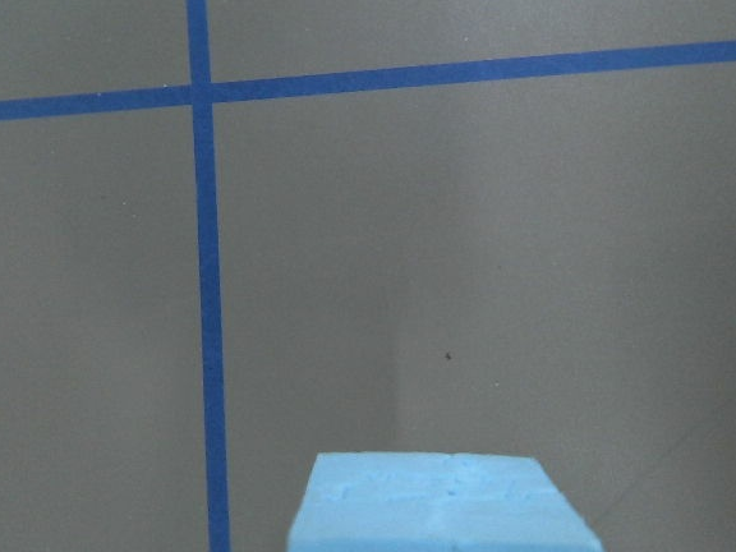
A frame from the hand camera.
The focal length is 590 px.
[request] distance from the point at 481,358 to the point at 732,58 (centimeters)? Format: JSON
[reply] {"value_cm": 18.7}
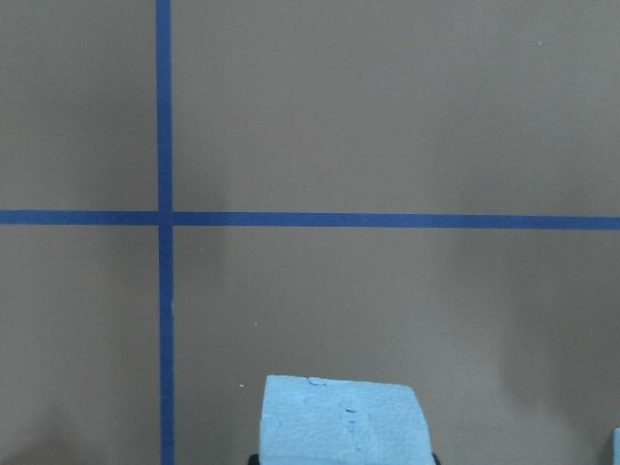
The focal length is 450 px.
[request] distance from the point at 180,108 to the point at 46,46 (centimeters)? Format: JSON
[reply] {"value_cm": 9.6}
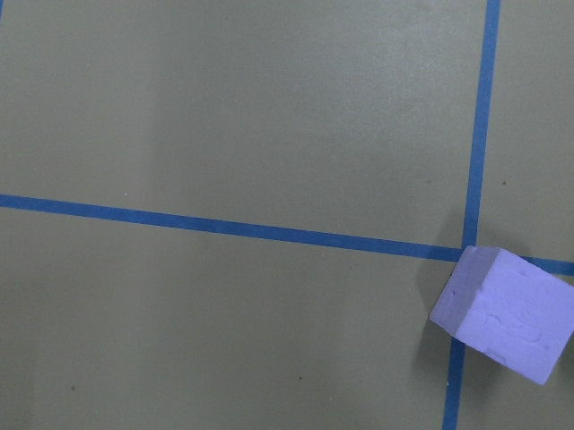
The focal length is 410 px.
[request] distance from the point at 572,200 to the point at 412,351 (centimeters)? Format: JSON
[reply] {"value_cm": 16.1}
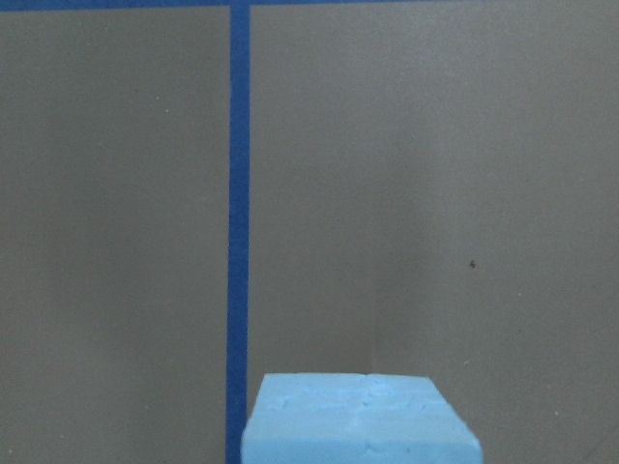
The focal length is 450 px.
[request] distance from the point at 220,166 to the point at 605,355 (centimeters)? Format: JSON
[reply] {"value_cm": 20.5}
